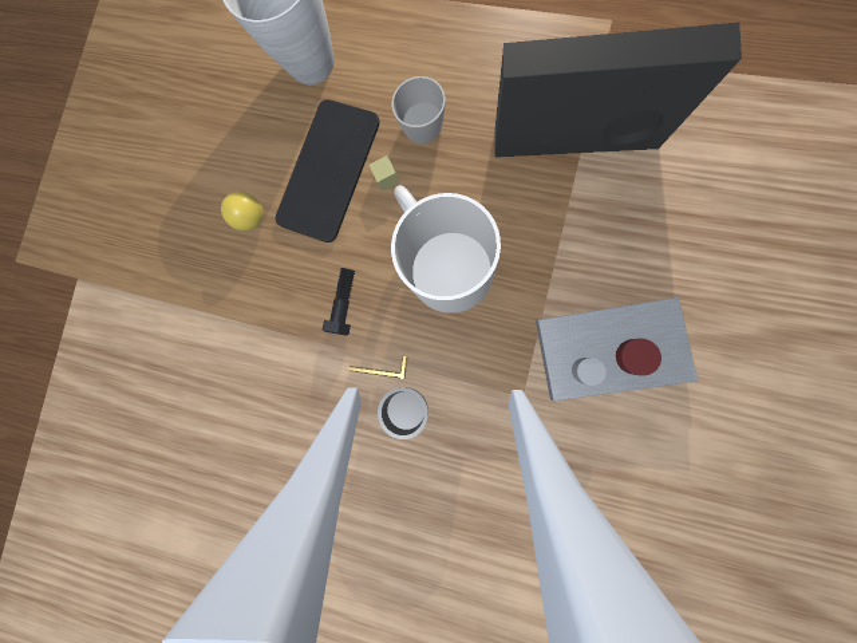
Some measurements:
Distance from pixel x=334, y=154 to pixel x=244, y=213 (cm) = 11.2
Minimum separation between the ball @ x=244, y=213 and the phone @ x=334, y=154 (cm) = 1.2
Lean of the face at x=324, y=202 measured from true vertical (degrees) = 90
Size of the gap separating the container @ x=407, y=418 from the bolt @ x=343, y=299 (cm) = 7.0
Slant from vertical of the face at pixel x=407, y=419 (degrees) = 89
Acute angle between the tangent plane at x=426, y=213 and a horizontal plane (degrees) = 90
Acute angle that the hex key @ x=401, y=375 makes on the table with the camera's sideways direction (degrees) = 7
